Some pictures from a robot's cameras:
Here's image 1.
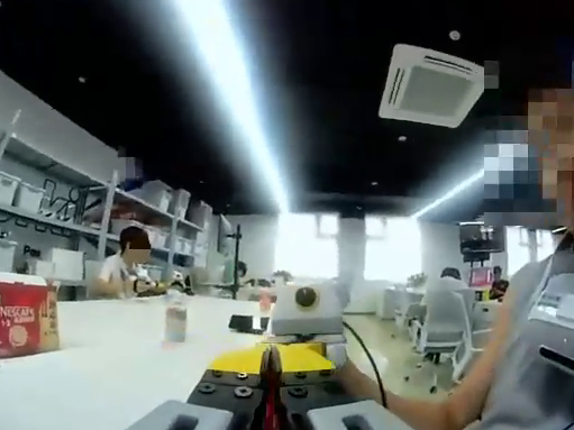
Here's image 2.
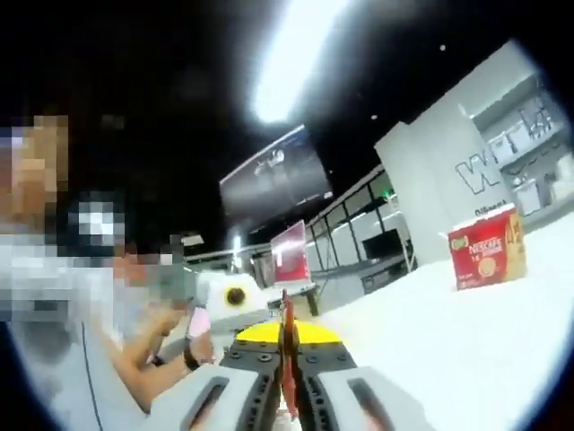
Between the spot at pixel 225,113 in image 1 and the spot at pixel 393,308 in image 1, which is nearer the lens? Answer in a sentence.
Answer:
It's the spot at pixel 225,113 in image 1.
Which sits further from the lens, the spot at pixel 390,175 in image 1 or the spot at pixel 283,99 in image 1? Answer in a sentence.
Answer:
The spot at pixel 390,175 in image 1 is the farther one.
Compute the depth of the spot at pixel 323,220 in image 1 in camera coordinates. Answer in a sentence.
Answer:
Its depth is about 5.27 meters.
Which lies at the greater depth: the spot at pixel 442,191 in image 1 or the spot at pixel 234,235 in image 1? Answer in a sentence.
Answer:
The spot at pixel 442,191 in image 1 is farther.
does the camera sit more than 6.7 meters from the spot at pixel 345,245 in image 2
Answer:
nope
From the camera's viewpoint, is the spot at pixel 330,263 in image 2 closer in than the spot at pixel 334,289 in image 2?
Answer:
nope
